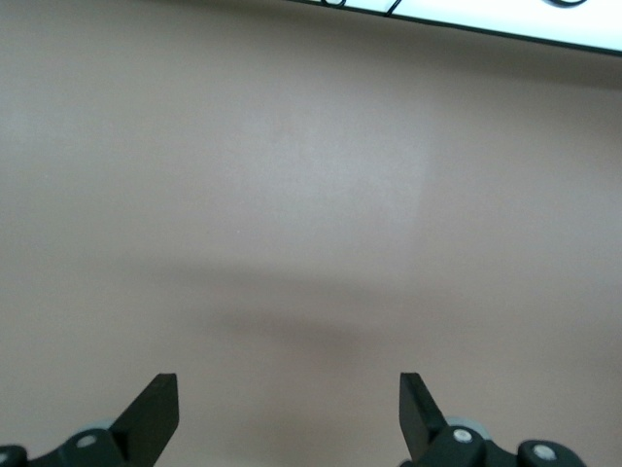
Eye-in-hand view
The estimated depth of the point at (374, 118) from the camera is 56.3 cm.
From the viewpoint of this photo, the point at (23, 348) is 59.7 cm away.
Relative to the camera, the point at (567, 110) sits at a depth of 56.4 cm.
